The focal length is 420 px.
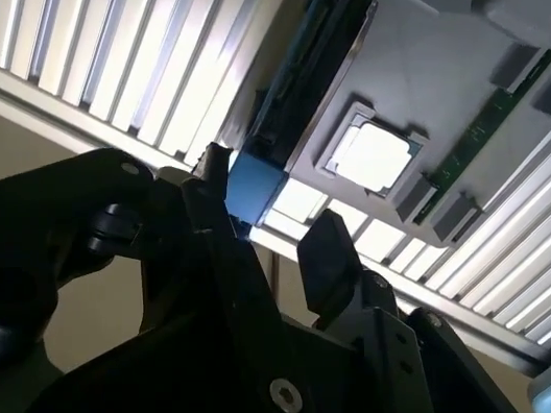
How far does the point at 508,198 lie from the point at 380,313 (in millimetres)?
281

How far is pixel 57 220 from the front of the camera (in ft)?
0.26

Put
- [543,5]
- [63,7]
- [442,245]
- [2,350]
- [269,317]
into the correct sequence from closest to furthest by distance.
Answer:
[2,350] → [269,317] → [543,5] → [63,7] → [442,245]

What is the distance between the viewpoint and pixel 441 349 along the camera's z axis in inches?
4.12

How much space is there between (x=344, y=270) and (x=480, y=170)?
23.2cm

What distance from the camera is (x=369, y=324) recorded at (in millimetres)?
96

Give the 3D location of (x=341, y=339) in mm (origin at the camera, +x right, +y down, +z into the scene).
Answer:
(16, 33, 102)

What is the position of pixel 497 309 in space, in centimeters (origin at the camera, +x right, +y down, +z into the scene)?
(20.4, 9.5, 38.7)

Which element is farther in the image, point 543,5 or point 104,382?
point 543,5

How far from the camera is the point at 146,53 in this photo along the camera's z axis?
298mm

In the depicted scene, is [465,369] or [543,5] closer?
[465,369]

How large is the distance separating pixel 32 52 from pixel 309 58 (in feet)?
0.85

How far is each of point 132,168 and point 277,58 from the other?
0.686 ft

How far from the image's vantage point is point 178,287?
0.10 m

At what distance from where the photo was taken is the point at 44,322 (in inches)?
2.50

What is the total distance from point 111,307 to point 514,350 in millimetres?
1519

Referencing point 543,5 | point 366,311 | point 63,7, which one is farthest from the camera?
point 63,7

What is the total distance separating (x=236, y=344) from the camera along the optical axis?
0.07 metres

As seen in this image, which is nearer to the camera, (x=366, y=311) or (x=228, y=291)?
(x=228, y=291)

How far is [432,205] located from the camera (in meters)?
0.32

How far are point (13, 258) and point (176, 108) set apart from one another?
26.6 cm

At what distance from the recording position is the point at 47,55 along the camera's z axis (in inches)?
11.90

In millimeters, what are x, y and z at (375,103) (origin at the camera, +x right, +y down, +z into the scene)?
(69, -72, 294)
